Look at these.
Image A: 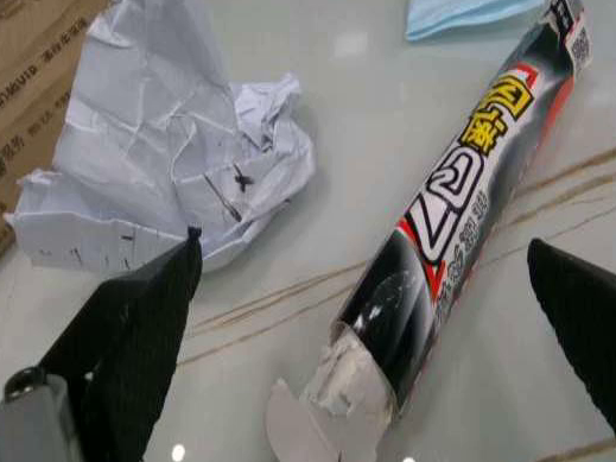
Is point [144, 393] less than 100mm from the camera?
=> Yes
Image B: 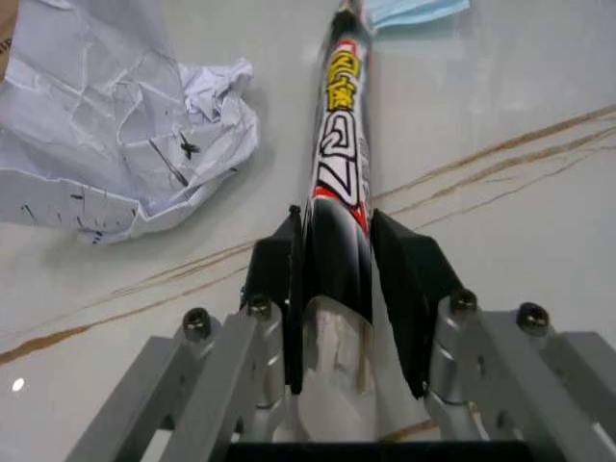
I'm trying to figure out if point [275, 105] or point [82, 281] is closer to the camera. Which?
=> Point [82, 281]
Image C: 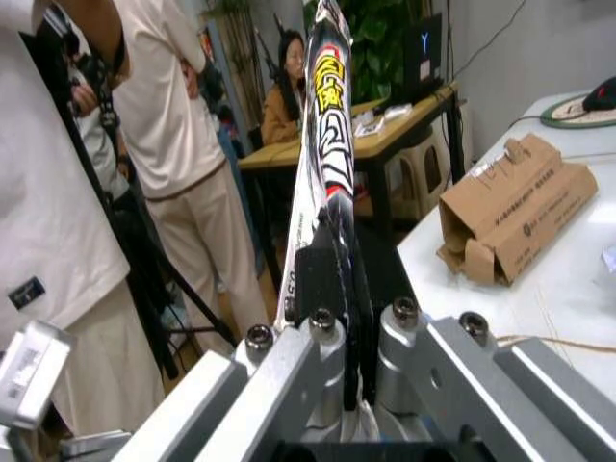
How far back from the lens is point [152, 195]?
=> Approx. 1258mm
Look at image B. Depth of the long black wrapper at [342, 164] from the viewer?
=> Approx. 142mm
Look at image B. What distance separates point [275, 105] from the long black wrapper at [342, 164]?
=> Approx. 66mm
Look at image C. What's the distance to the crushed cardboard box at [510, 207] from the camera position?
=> Approx. 385mm
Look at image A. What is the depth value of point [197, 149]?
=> Approx. 150mm
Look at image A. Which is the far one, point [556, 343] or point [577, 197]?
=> Point [577, 197]
